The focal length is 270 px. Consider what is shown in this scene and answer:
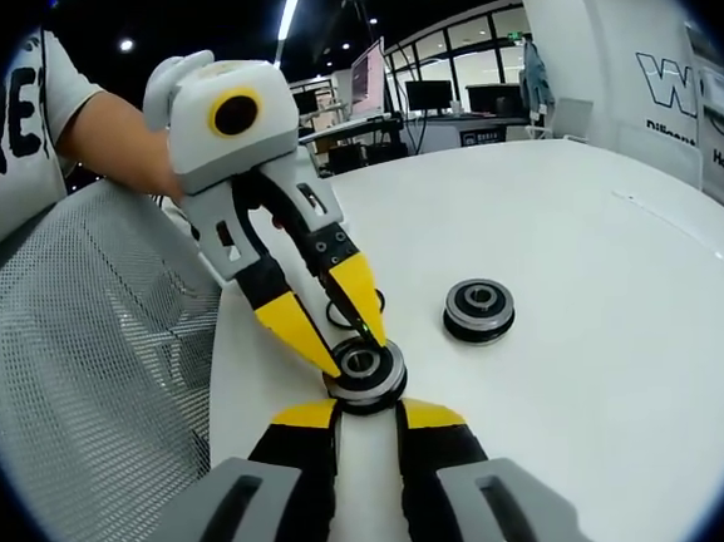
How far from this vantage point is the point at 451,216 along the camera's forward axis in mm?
291

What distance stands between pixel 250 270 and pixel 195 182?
0.062 meters

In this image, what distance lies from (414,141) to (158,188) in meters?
2.405

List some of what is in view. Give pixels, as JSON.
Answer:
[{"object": "black rubber ring", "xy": [382, 299]}]

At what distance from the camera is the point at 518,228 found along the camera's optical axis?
9.37 inches

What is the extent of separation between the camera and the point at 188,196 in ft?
0.421

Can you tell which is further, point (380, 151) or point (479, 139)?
point (380, 151)

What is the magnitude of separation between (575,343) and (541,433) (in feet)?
0.210

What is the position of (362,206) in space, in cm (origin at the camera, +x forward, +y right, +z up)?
(37.5, 0.0, 9.3)

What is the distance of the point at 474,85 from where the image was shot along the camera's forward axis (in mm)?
2503

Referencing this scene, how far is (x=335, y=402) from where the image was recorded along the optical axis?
0.357 ft

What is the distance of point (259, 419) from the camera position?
0.412 ft

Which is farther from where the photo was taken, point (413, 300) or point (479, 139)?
point (479, 139)

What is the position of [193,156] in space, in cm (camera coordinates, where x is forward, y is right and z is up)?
(10.7, -8.5, 5.9)

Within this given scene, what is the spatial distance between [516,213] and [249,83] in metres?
0.290

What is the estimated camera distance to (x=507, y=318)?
0.434ft

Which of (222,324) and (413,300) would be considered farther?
(222,324)

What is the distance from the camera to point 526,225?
24.2cm
